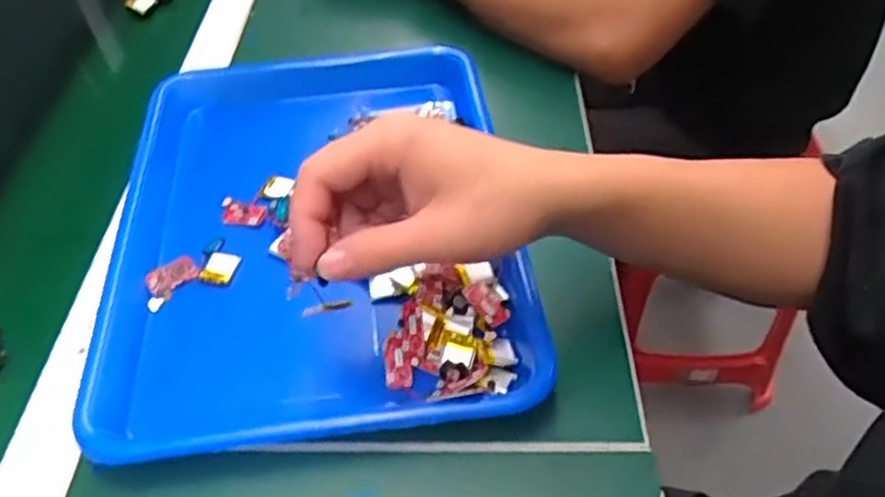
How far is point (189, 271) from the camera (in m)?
0.438
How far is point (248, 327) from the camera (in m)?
0.451
